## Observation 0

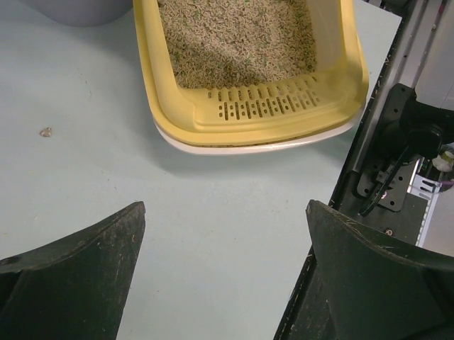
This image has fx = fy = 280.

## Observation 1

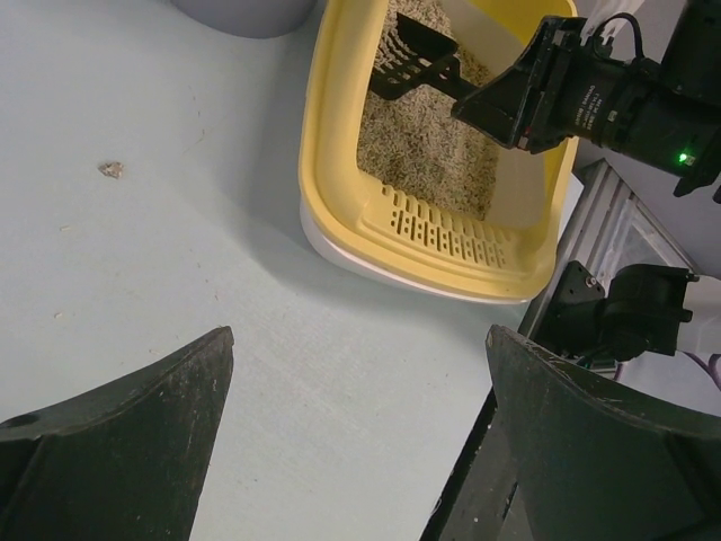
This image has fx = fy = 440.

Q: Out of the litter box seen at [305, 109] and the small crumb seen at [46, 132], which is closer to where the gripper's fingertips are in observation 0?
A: litter box
